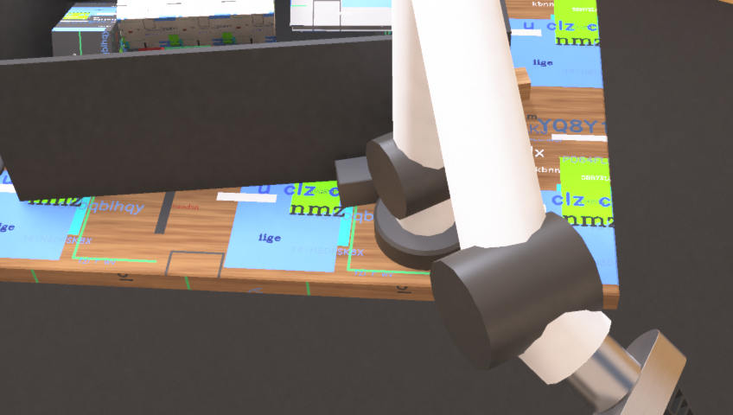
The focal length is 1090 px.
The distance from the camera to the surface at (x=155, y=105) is 1.25 metres.
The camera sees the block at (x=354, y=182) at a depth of 1.30 metres.
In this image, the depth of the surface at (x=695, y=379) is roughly 2.22 metres.
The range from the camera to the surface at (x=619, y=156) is 2.64 metres.
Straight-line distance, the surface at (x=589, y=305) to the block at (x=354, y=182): 0.50 metres.
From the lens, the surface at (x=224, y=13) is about 1.27 metres away.
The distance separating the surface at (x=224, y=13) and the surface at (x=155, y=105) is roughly 0.13 metres.
